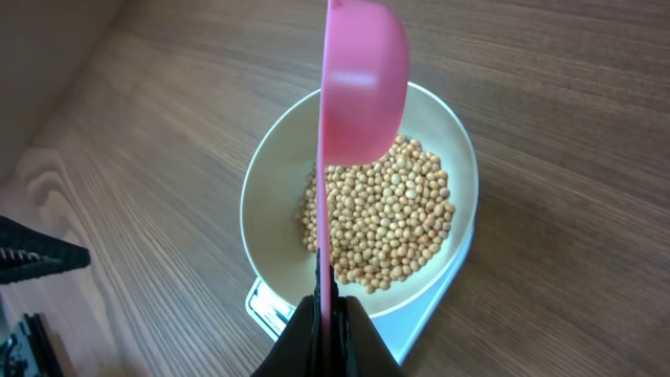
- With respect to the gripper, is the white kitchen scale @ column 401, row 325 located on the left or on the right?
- right
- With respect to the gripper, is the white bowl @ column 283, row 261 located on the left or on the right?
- left
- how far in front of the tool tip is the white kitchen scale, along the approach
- 11.9 centimeters
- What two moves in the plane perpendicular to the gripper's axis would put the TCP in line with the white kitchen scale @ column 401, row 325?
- right 5.2 centimeters, down 13.0 centimeters
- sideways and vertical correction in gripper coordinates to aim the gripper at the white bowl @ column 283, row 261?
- left 3.8 centimeters, down 8.7 centimeters
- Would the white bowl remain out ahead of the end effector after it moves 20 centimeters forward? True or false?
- false
